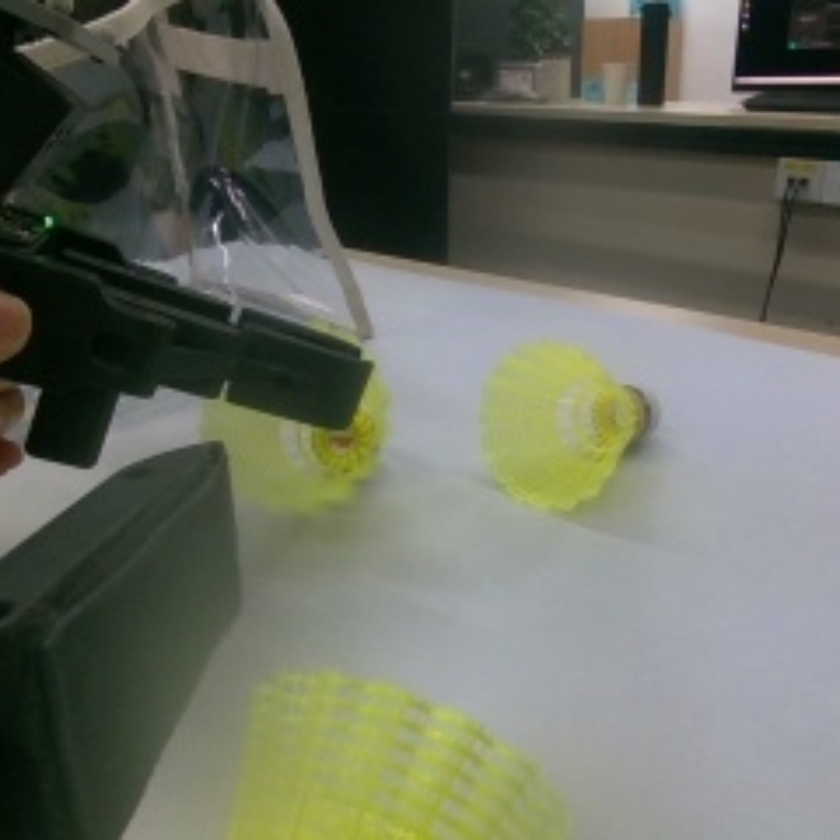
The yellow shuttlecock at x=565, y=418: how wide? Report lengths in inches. approx. 2.4 in
